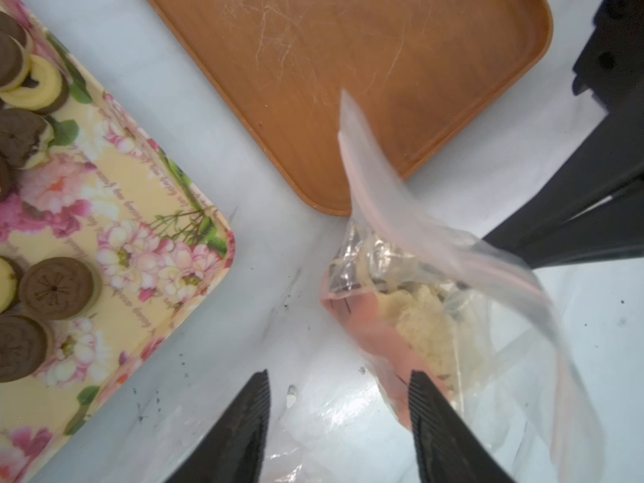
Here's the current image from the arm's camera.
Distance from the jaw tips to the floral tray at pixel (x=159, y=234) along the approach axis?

3.0 inches

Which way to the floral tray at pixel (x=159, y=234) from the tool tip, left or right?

left

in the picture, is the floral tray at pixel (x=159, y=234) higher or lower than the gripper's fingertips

higher

